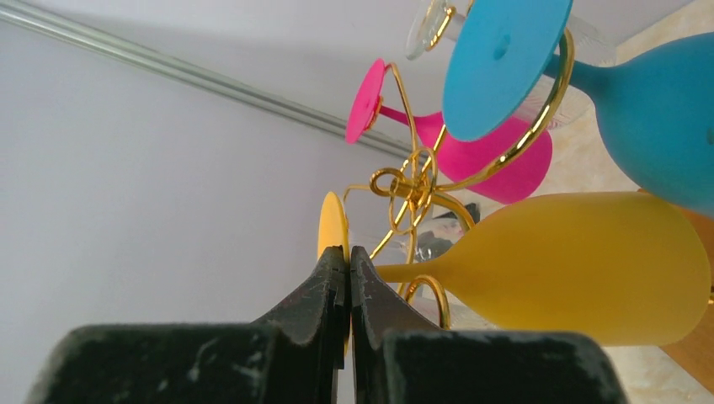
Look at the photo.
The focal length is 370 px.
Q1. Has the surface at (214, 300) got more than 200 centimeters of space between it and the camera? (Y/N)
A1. N.

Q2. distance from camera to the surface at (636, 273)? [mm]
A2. 154 millimeters.

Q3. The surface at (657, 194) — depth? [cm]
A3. 15.5 centimeters.

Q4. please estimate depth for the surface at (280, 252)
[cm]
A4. 73.4 centimeters.

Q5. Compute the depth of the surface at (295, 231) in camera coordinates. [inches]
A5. 29.7 inches.

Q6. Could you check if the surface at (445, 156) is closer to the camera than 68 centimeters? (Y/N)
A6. Y.

